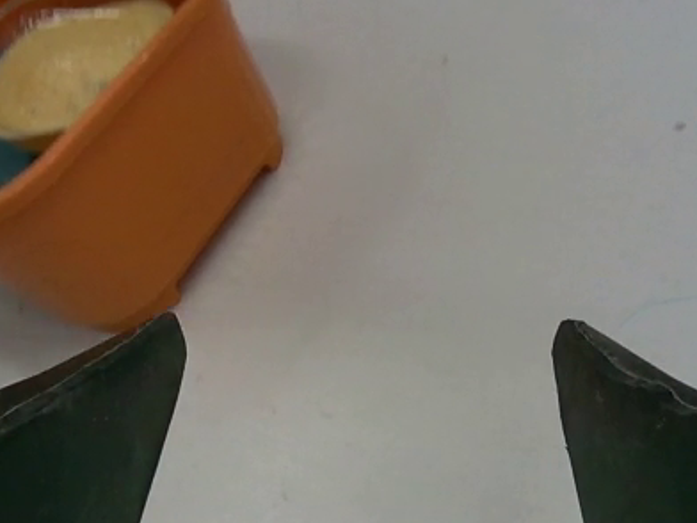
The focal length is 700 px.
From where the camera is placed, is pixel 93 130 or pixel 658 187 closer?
pixel 93 130

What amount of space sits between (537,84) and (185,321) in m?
0.324

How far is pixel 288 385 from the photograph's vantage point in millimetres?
459

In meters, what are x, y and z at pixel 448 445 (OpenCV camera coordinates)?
(0.058, 0.106, 0.397)

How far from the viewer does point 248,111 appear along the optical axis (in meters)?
0.520

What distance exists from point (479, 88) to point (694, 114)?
0.545 ft

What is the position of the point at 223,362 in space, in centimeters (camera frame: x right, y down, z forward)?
(-8.6, 6.9, 48.7)

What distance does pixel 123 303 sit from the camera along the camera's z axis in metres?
0.489

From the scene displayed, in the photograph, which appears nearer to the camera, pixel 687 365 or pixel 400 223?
pixel 687 365

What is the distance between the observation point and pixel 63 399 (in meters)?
0.102

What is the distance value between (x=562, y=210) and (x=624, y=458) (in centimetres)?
37.8

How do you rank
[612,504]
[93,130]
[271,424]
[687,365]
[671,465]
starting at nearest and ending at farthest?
[671,465] < [612,504] < [687,365] < [93,130] < [271,424]

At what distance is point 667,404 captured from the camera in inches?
3.73

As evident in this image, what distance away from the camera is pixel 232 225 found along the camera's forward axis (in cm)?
56.1

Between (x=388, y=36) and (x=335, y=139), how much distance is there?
12.8 cm

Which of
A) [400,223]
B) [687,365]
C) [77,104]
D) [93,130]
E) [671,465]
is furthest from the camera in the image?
[77,104]

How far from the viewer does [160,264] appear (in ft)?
1.618

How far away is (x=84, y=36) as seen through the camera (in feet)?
1.837

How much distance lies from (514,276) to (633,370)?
342mm

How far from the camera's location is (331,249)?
51.2 cm

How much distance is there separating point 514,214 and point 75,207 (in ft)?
0.921

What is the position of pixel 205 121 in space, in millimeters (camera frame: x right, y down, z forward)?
(-97, -95, 482)

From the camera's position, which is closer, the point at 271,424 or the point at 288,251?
the point at 271,424
